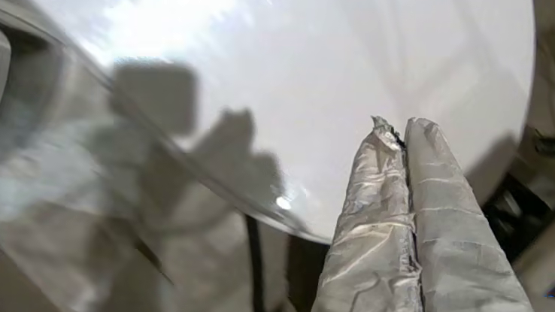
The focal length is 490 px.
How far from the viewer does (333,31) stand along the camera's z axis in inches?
15.59

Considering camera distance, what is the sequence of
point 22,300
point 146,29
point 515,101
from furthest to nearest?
point 22,300 > point 515,101 > point 146,29

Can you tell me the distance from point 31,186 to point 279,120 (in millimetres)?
547

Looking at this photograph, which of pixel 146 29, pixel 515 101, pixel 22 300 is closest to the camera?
pixel 146 29

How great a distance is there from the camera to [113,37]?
36.3 centimetres

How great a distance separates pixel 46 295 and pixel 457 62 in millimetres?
746

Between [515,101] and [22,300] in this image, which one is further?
[22,300]

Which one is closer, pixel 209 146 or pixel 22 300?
pixel 209 146

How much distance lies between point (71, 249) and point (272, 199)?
21.80 inches

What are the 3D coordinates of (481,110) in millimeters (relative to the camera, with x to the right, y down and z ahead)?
(196, -43, 449)

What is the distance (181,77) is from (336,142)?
133mm

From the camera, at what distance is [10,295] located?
2.589 ft

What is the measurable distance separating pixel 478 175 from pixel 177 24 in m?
0.305

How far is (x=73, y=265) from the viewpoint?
0.847 meters

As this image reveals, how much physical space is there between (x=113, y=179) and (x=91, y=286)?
7.27 inches

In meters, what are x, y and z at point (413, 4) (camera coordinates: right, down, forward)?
(0.117, -0.129, 0.409)

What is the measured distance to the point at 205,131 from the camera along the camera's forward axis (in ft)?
1.273

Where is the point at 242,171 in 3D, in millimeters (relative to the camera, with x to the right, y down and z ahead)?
(-26, 12, 399)

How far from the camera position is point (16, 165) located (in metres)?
0.785

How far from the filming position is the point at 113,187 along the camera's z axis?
830mm

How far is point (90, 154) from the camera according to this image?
811 mm

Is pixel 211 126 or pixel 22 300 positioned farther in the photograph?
pixel 22 300

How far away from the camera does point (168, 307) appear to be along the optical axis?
2.961 feet
